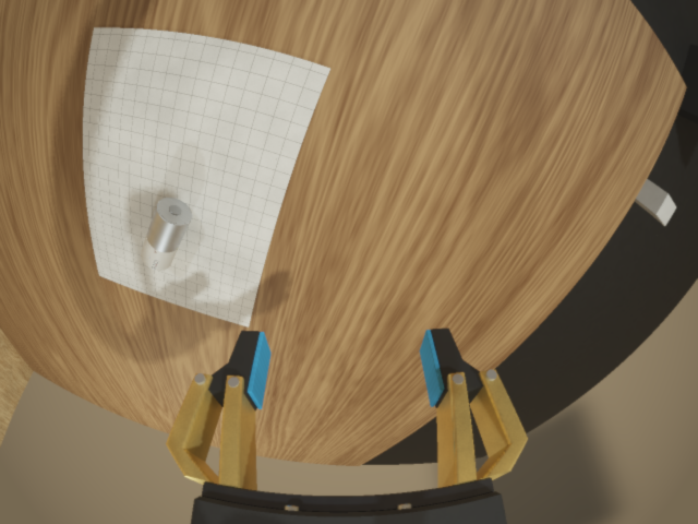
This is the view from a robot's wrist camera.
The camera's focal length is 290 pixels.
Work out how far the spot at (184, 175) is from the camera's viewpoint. around 8.2 inches
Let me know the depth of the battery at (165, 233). around 8.0 inches
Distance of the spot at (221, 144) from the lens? around 7.7 inches
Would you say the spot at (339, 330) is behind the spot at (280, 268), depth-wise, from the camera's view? yes
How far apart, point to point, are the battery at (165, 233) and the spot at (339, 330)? around 8.4 inches
